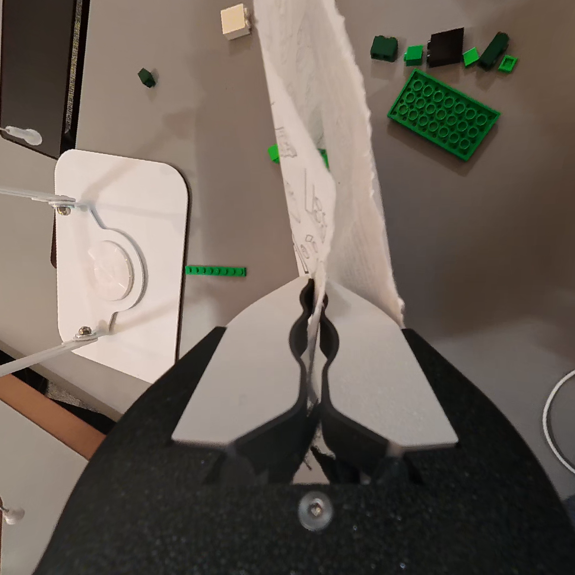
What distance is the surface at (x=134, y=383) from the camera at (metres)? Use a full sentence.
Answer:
In camera coordinates, the surface at (x=134, y=383) has a depth of 0.355 m.
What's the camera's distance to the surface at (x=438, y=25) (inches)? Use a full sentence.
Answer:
The surface at (x=438, y=25) has a depth from the camera of 7.8 in.
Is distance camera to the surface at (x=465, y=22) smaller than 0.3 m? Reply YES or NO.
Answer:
YES
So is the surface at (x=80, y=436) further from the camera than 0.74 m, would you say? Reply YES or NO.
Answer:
NO
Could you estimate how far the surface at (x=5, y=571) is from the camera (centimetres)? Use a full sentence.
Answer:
From where the picture was taken, the surface at (x=5, y=571) is about 44.1 cm away.
